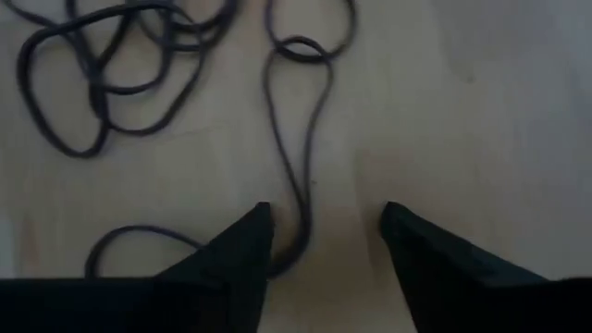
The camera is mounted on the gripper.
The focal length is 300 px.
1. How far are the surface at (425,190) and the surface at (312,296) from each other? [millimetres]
That's roughly 49 millimetres.
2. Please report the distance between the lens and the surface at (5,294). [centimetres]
Estimated at 3.5 centimetres.
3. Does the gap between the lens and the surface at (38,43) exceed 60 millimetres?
yes
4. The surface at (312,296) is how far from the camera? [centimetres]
Approximately 9.3 centimetres.
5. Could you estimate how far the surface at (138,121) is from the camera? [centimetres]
The depth is 9.4 centimetres.
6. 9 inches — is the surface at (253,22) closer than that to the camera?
yes
